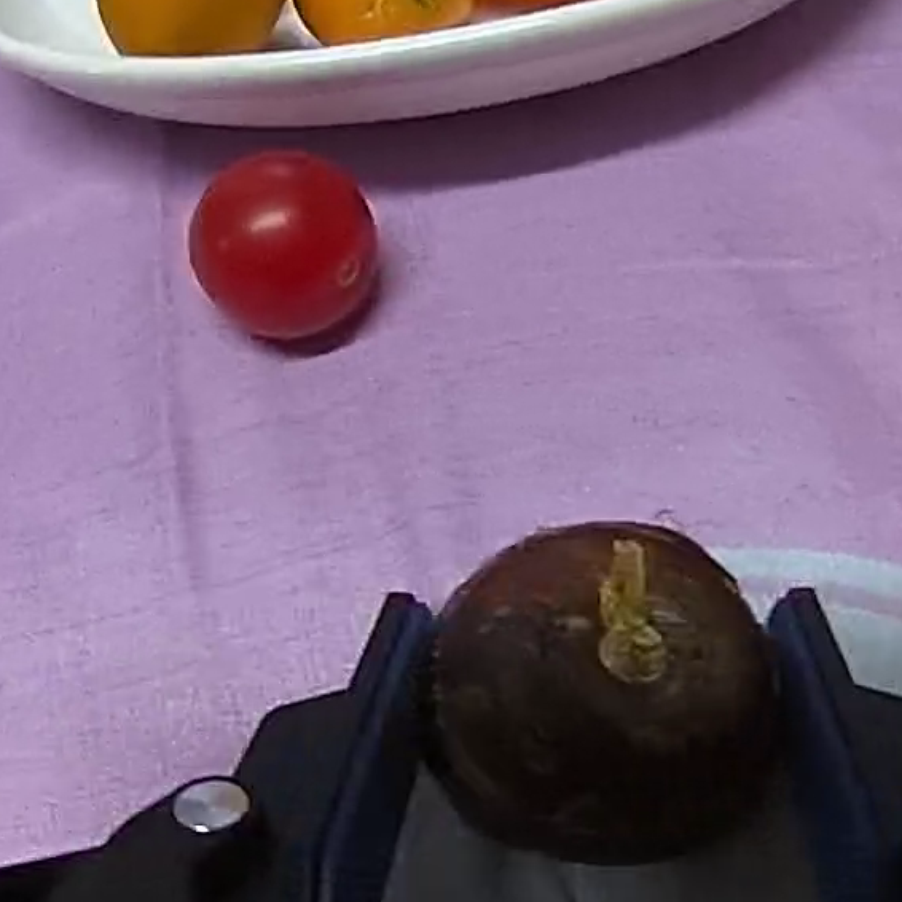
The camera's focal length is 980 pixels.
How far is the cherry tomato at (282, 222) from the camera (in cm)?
15.0
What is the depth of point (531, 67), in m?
0.15
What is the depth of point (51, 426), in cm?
14.7
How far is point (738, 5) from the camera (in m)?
0.17
